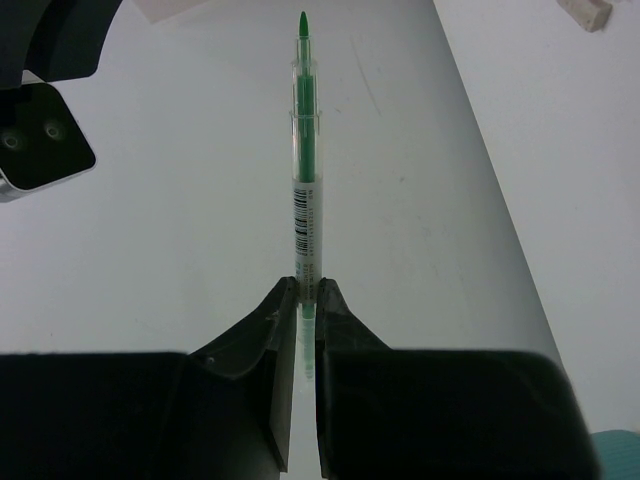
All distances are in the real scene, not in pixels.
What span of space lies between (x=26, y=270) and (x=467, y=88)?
0.906 meters

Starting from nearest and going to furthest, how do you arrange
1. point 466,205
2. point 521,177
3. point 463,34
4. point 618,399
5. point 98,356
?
1. point 98,356
2. point 618,399
3. point 521,177
4. point 463,34
5. point 466,205

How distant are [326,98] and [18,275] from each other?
717mm

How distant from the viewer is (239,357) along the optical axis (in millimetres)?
76

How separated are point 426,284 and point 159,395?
27.15 inches

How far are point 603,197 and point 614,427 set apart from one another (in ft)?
0.993

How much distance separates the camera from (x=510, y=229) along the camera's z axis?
0.676m

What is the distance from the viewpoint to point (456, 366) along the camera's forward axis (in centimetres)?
3.4

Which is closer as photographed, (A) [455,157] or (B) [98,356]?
(B) [98,356]

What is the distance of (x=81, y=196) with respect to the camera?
0.787 m

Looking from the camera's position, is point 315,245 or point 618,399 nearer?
point 315,245

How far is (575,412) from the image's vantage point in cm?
3.2

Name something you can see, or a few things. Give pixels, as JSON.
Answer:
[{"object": "tan eraser block", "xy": [584, 13]}]

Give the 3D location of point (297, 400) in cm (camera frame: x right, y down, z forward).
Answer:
(-4.5, 27.5, 69.1)

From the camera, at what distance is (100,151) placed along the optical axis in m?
0.791

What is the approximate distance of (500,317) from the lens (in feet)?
2.184

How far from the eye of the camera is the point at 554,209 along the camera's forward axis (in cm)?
47.4

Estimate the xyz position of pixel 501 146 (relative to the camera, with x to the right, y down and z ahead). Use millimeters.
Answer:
(263, -145, 571)
